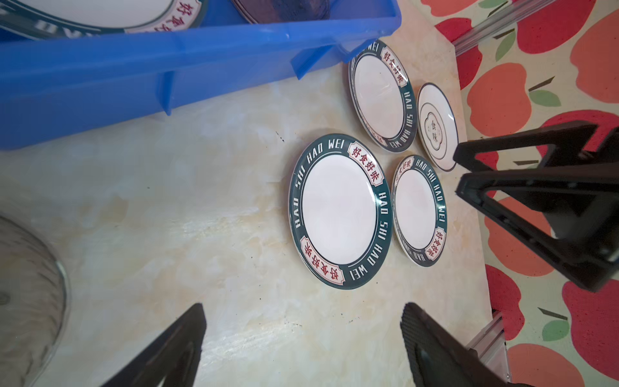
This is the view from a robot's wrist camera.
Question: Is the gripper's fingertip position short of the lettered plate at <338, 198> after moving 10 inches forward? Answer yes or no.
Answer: no

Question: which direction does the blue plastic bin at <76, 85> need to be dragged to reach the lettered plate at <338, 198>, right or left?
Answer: right

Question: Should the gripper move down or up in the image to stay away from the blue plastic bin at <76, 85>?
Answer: down

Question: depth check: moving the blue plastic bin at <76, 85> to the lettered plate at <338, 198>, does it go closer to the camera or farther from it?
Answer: farther

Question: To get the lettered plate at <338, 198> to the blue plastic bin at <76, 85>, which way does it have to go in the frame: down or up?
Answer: up

